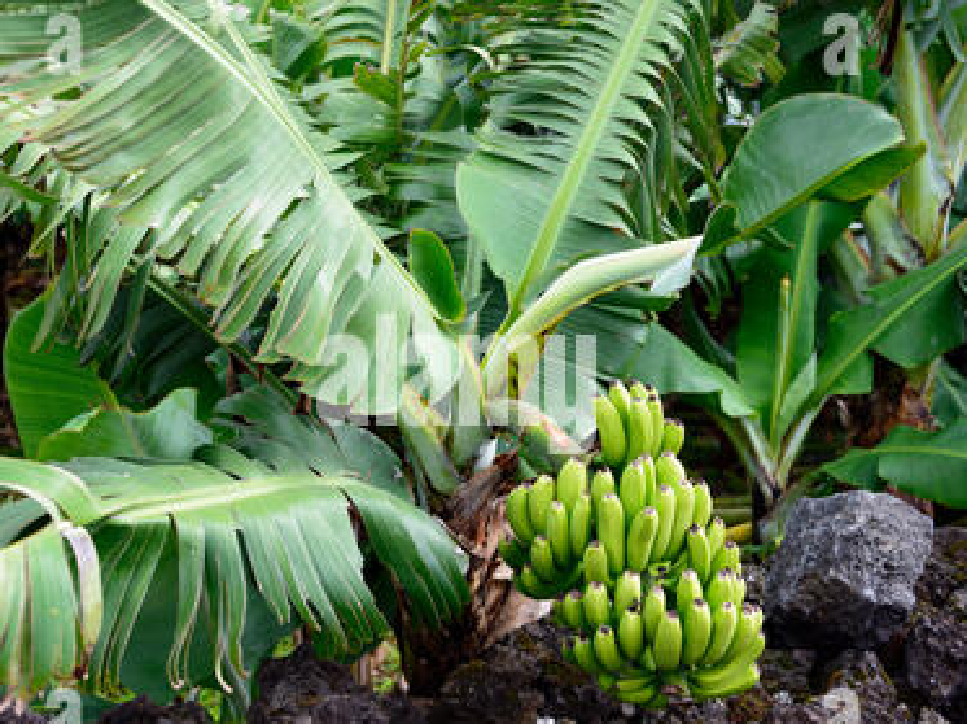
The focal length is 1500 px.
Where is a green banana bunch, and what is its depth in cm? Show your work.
Location: (636, 564)
Endpoints: (594, 400), (698, 699)
Size in the image = sqrt((698 - 594)^2 + (699 - 400)^2) = 317 px
Actual size: about 59.2 cm
Depth = focal length * actual size / size in the image = 1500 * 59.2 / 317 = 280.1 cm
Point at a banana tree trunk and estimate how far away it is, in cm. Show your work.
Location: (483, 585)
Endpoints: (436, 691), (512, 452)
Size in the image = sqrt((512 - 436)^2 + (691 - 452)^2) = 251 px
Actual size: about 51.8 cm
Depth = focal length * actual size / size in the image = 1500 * 51.8 / 251 = 309.6 cm
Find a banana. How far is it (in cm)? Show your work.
Location: (613, 533)
Endpoints: (610, 494), (618, 574)
Size in the image = sqrt((618 - 610)^2 + (574 - 494)^2) = 80 px
Actual size: about 15.0 cm
Depth = focal length * actual size / size in the image = 1500 * 15.0 / 80 = 281.2 cm
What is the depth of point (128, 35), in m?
2.705
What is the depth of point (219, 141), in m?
2.743
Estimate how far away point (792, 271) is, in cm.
417.1
